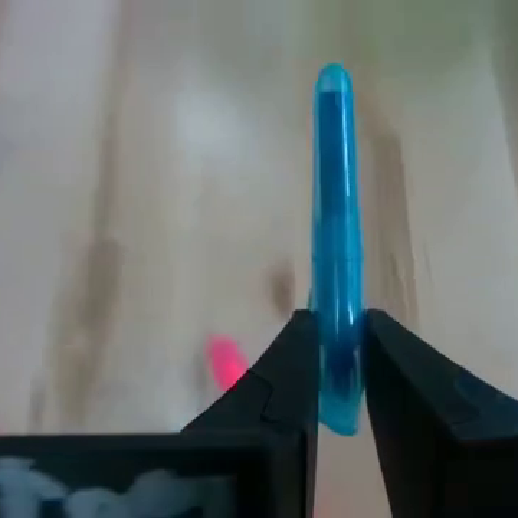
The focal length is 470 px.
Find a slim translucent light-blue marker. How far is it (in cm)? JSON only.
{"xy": [337, 300], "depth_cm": 10.1}
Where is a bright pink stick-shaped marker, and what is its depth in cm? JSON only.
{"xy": [225, 354], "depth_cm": 16.1}
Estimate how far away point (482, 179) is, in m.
0.18
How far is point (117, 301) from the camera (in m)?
0.17
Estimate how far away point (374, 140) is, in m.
0.19
